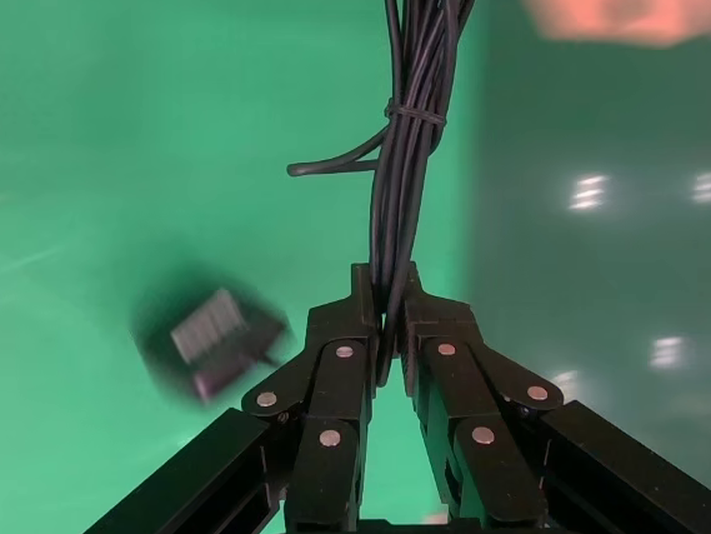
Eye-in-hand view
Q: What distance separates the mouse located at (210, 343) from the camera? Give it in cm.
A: approx. 29.2 cm
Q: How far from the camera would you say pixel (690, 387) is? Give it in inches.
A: approx. 20.0 in
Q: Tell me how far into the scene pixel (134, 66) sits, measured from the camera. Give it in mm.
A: approx. 243 mm
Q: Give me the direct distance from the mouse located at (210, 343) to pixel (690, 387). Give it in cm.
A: approx. 45.4 cm
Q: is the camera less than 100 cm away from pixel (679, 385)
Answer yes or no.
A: yes
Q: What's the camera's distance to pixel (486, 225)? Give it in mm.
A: approx. 363 mm
